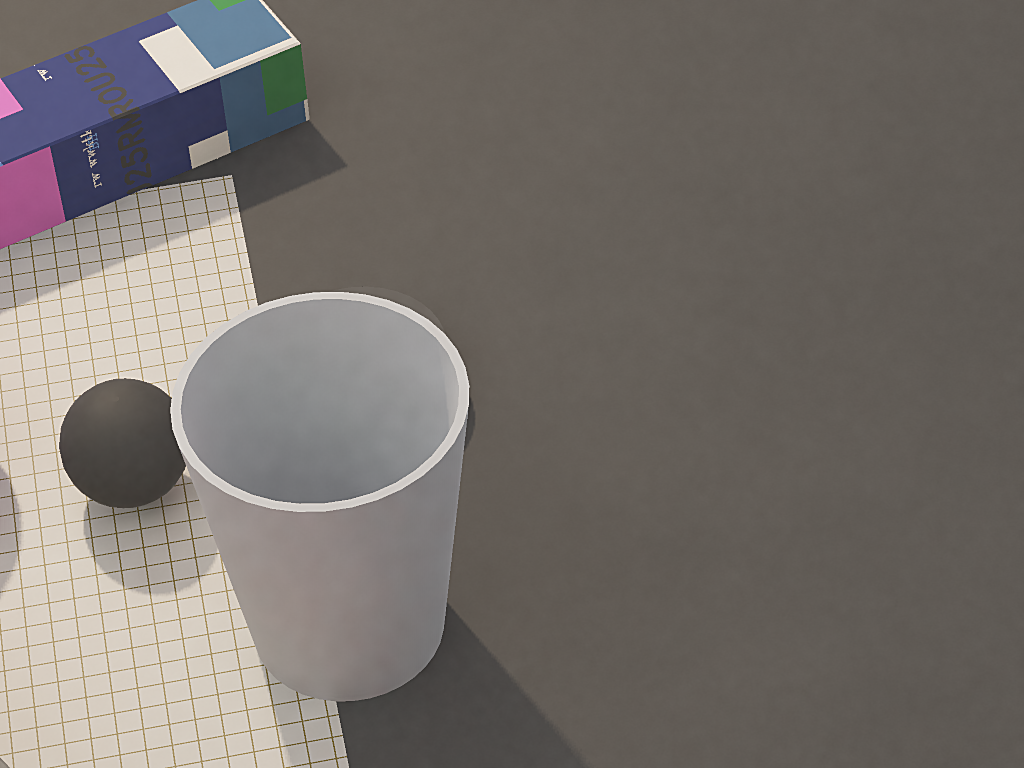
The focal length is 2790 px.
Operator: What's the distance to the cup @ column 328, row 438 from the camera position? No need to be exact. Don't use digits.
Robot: eighty-eight centimetres
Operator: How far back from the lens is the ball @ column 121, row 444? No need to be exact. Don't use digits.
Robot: ninety centimetres
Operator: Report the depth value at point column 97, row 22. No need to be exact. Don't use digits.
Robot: one hundred ten centimetres
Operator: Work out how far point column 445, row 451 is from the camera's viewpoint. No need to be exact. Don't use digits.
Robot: eighty centimetres
